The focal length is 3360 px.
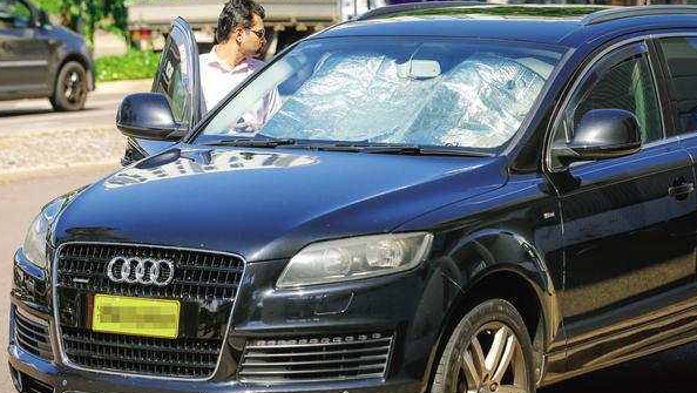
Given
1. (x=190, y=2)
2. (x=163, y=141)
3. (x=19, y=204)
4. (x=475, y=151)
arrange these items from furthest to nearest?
(x=190, y=2) > (x=19, y=204) > (x=163, y=141) > (x=475, y=151)

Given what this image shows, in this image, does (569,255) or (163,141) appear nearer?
(569,255)

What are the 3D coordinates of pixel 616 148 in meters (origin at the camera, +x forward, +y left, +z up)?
(12.06, -0.96, 0.17)

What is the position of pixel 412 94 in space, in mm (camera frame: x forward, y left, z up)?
(12985, -247, 395)

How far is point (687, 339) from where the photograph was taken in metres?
13.6

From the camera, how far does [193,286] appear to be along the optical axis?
10444mm

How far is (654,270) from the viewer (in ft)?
42.1

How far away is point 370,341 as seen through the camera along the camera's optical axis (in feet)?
33.9

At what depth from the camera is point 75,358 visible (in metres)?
11.0

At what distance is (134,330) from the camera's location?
10.6 meters

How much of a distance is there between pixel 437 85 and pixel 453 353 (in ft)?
8.25

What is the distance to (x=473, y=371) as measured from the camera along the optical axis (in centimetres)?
1101

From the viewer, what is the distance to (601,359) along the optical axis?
12.6 m

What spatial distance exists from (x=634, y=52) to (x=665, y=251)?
983 mm

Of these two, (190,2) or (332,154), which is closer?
(332,154)

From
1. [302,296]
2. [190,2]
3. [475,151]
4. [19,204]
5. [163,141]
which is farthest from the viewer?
[190,2]

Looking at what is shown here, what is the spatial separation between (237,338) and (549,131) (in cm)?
234

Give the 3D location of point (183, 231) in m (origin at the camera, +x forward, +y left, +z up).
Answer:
(10.62, 0.52, -0.11)

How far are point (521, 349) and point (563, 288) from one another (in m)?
0.48

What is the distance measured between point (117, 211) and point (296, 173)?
74cm

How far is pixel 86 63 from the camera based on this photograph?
51732 millimetres

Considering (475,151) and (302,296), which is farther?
(475,151)

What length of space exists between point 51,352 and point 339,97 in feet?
8.08
